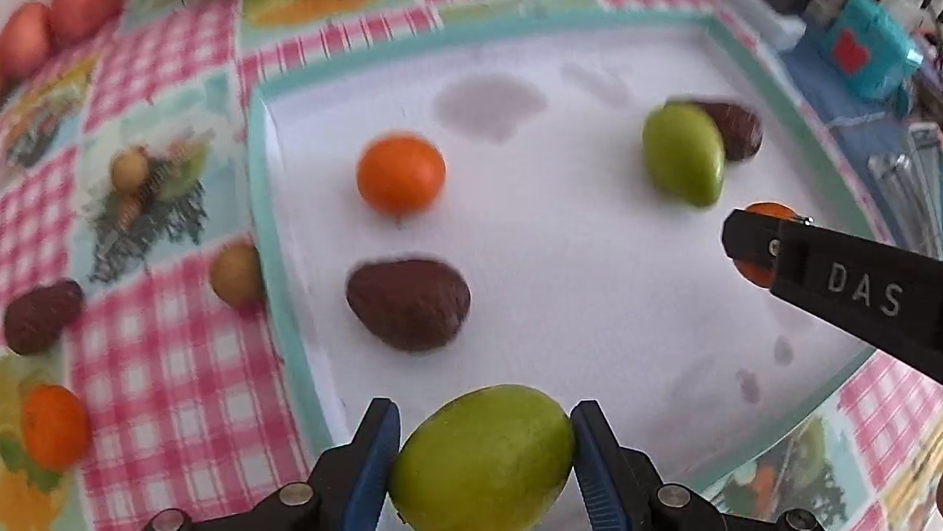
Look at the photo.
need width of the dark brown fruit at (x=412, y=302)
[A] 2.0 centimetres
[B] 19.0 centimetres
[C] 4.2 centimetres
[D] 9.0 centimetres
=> [C] 4.2 centimetres
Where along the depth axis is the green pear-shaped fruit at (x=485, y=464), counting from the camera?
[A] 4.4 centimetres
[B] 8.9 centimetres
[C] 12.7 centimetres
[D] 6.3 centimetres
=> [B] 8.9 centimetres
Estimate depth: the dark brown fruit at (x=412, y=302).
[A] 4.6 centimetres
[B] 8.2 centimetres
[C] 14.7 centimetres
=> [C] 14.7 centimetres
